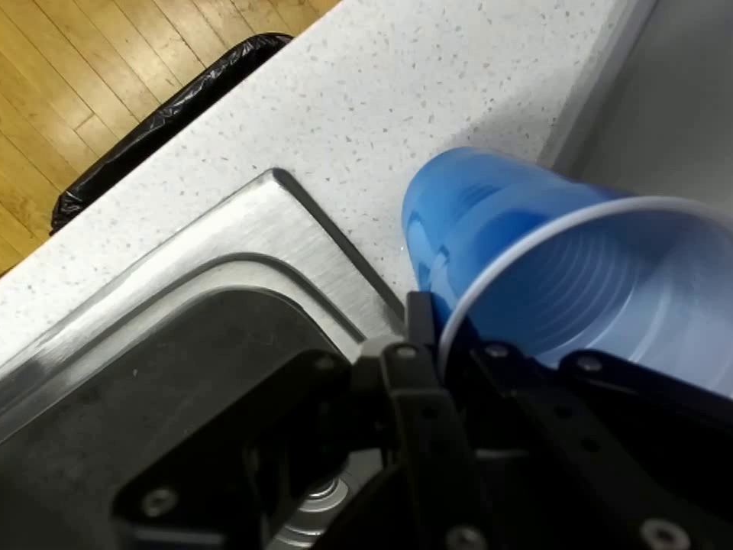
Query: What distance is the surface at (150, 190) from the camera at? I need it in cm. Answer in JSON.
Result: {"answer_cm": 30.1}
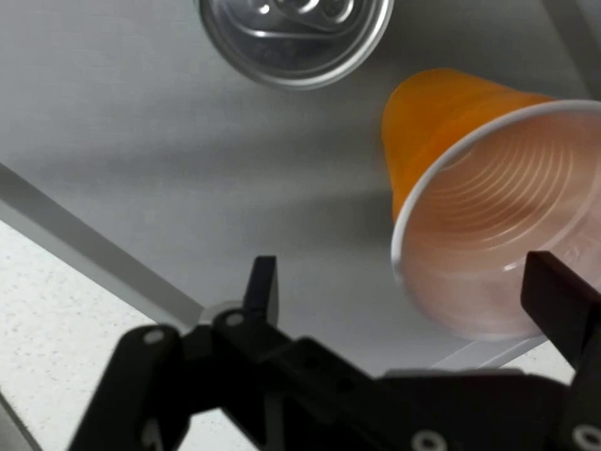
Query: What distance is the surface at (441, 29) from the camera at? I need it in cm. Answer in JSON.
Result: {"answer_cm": 22.3}
